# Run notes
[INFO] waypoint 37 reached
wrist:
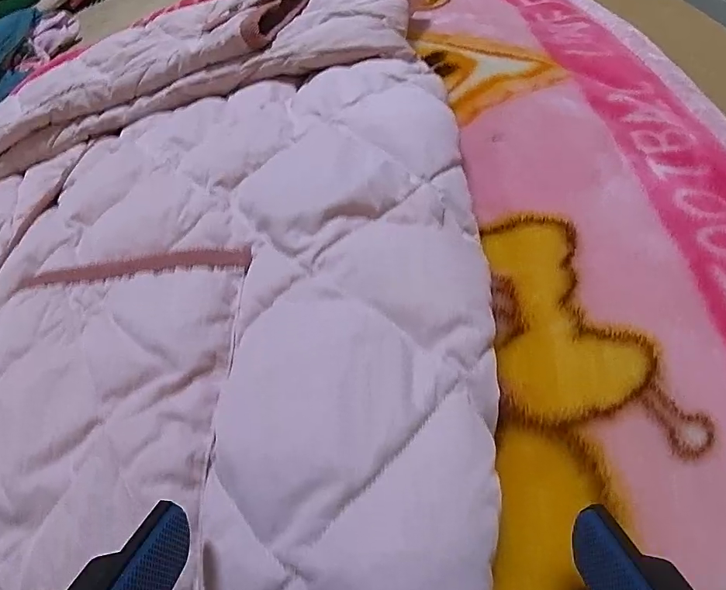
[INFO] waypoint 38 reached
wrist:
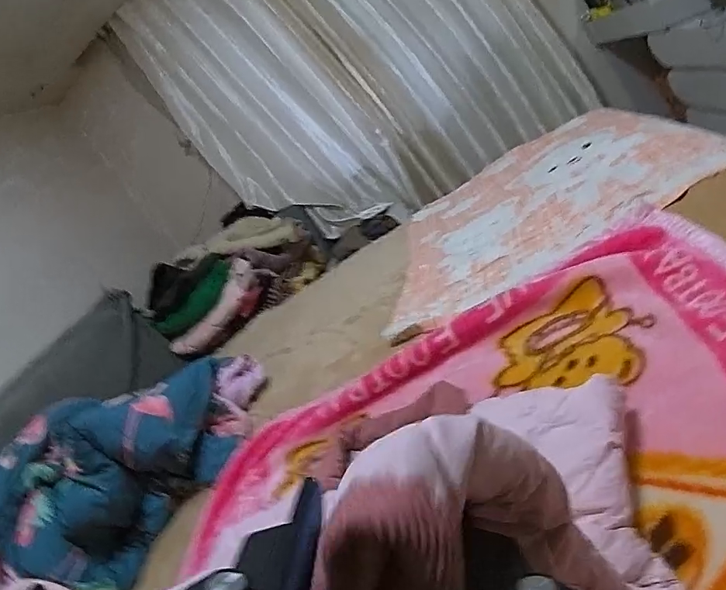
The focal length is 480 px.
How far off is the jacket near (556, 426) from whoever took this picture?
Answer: 35.7 cm
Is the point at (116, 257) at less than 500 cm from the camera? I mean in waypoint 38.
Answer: yes
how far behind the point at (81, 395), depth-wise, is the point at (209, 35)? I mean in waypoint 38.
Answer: 75.5 cm
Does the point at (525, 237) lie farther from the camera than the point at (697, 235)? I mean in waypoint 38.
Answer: yes
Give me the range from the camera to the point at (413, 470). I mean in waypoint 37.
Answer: 11.7 cm
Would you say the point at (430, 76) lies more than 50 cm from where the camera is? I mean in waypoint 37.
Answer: no
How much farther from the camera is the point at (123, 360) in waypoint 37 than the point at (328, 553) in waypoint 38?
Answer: 7.9 cm
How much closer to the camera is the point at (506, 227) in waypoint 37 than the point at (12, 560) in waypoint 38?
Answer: 52.1 cm
